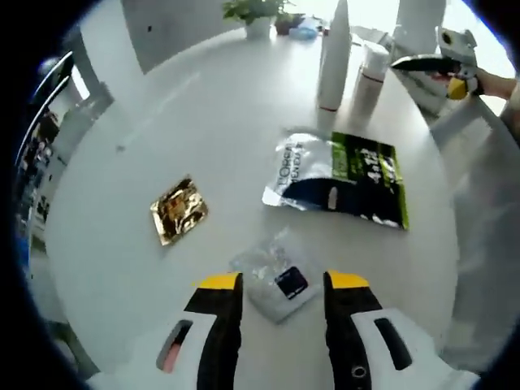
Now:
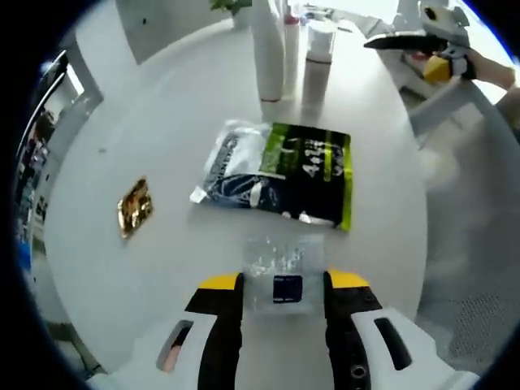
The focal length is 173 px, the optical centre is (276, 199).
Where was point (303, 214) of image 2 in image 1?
[374, 216]
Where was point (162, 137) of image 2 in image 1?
[207, 135]
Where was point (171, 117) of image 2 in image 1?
[214, 116]
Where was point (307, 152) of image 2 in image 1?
[367, 160]
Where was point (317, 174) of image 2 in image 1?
[380, 181]
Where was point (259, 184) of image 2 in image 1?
[335, 188]
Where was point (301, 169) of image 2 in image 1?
[367, 176]
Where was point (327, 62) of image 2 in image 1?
[380, 81]
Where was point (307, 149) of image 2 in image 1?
[366, 158]
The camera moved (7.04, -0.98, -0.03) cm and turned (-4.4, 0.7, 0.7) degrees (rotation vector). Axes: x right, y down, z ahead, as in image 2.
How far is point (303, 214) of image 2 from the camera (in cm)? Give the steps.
In image 1: (374, 216)
Lens distortion: too large to triangulate
Depth ≈ 15.1 cm
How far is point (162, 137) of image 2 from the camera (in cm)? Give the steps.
In image 1: (207, 135)
Lens distortion: too large to triangulate
Depth ≈ 20.2 cm
